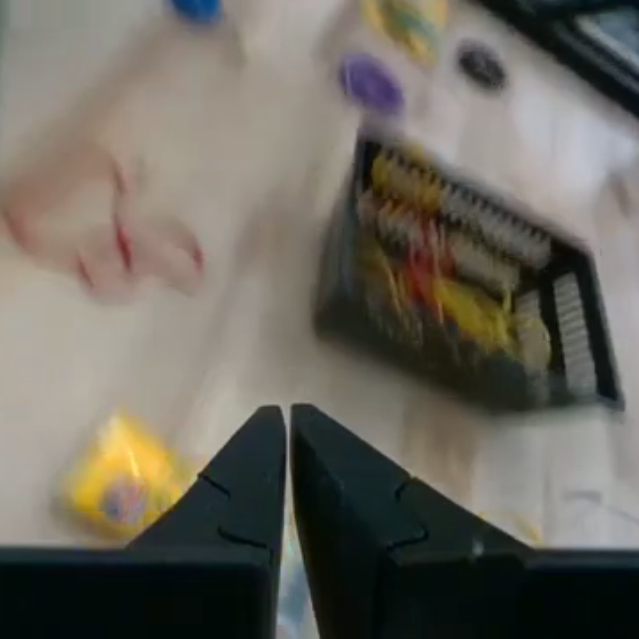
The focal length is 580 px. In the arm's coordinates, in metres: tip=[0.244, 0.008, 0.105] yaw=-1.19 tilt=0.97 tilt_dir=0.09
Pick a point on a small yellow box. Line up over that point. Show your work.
Small yellow box: pixel (121, 483)
Going straight down, the gripper lands at: (139, 546)
Gap right in the image ~ -0.012 m
Gap up in the image ~ 0.016 m
Image right, in the arm's axes = (cos(yaw), sin(yaw)) = (cos(-1.19), sin(-1.19)) = (0.372, -0.928)
Image up, in the arm's axes = (-sin(yaw), cos(yaw)) = (0.928, 0.372)
Move = gap right * image right + gap up * image up = -0.012 * (0.372, -0.928) + 0.016 * (0.928, 0.372) = (0.010, 0.017) m
New position = tip + move = (0.244, 0.008) + (0.010, 0.017) = (0.254, 0.025) m
Distance to move = sqrt(0.010**2 + 0.017**2) = 0.01972 m
Lined up before moving (within 0.02 m)? 0.01972 < 0.02, so yes
